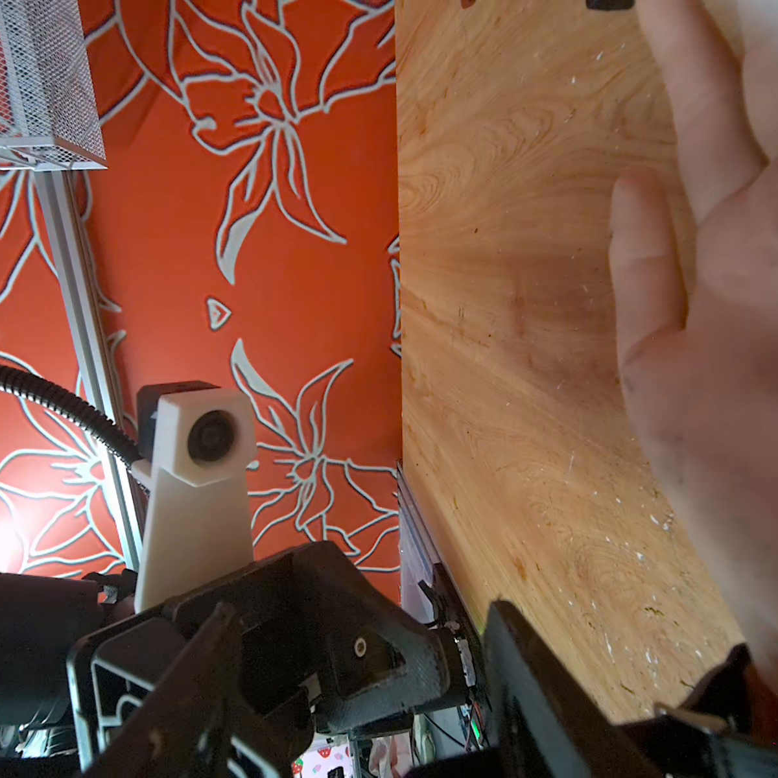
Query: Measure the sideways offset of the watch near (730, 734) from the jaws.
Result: 66 millimeters right
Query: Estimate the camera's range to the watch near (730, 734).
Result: 79 millimeters
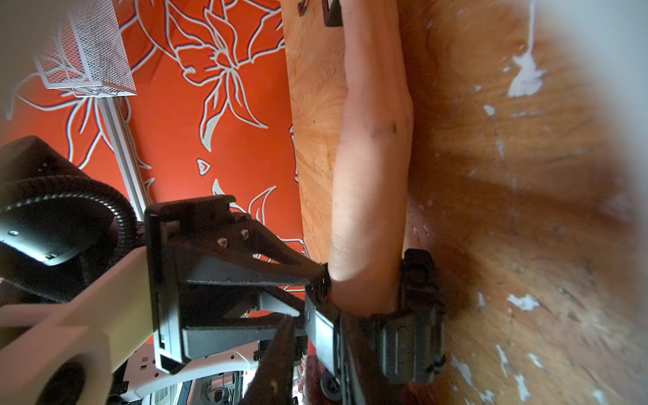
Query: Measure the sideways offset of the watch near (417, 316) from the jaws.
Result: 43 millimeters right
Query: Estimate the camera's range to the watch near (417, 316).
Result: 98 millimeters
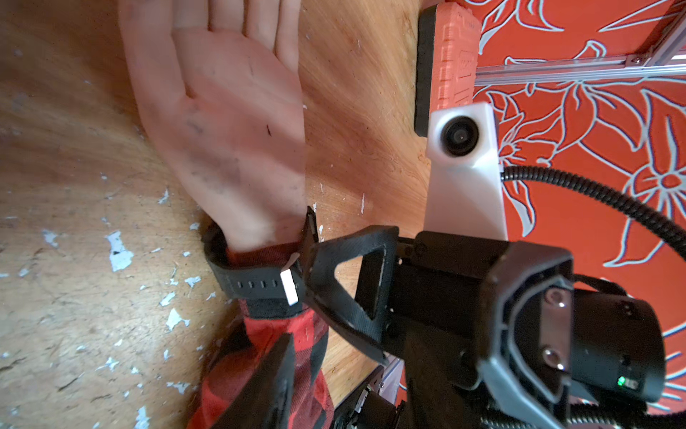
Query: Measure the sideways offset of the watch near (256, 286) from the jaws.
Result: 50 millimeters left
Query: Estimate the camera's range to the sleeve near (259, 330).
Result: 152 millimeters
